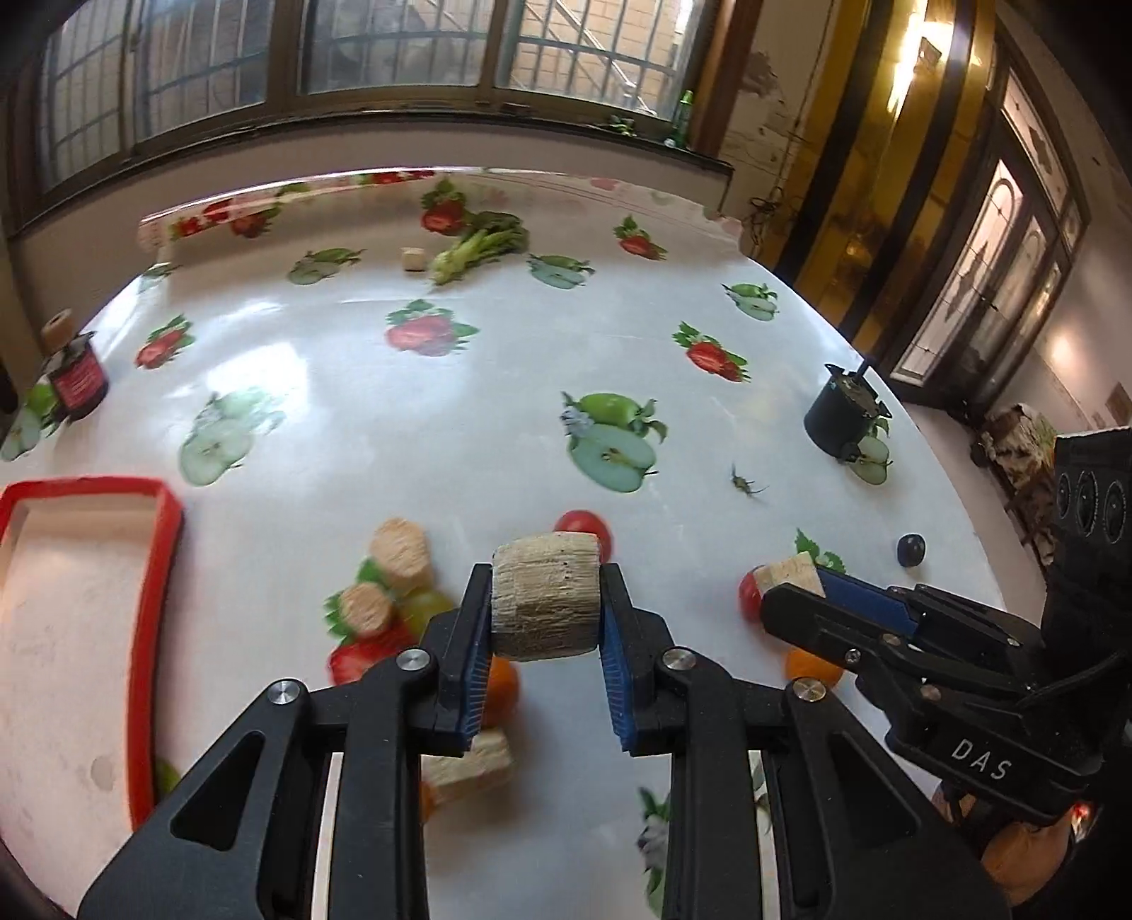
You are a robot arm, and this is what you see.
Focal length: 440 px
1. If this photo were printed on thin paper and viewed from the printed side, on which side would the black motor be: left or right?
right
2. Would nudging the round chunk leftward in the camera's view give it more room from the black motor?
yes
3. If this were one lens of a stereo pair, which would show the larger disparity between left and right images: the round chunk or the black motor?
the round chunk
